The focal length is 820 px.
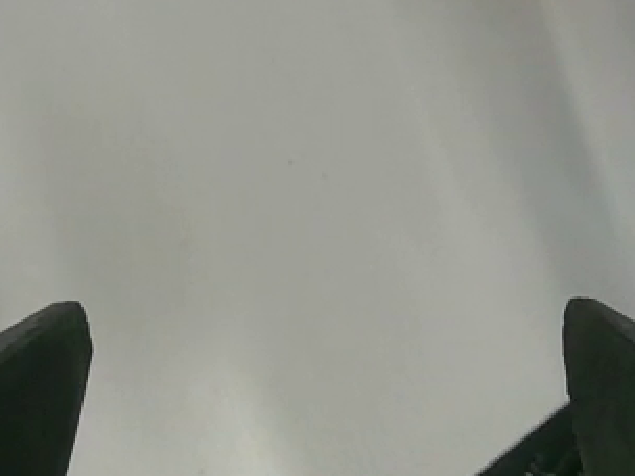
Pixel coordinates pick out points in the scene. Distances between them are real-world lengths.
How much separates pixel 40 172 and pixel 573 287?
12.87 inches

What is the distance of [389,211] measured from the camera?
39.7cm

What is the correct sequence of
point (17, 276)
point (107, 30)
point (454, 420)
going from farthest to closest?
point (454, 420) → point (107, 30) → point (17, 276)

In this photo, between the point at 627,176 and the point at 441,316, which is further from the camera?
the point at 627,176

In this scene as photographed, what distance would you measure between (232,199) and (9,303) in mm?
101

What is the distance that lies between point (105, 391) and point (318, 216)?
0.413 ft

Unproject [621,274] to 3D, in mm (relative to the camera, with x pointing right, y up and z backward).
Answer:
(198, -24, -527)

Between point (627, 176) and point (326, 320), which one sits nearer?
point (326, 320)

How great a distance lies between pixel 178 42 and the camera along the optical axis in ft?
1.098

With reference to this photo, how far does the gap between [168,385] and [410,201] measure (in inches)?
6.40

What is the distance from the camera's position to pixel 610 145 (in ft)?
1.809

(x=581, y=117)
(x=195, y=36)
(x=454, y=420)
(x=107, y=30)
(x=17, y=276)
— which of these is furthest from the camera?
(x=581, y=117)

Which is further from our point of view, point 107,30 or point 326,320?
point 326,320

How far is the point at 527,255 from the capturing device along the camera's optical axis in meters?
0.464

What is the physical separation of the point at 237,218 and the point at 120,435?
99 mm

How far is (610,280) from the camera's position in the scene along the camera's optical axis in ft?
1.697

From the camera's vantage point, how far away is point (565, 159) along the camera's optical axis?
509 millimetres

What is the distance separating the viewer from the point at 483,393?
416 millimetres

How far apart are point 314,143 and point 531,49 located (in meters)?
0.208

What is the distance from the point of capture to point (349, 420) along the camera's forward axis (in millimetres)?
356

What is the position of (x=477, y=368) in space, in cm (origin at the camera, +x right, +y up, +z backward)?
(8.2, -6.6, -41.7)

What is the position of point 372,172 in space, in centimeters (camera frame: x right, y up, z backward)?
(2.7, 3.2, -39.4)

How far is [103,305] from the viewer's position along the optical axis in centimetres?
29.3
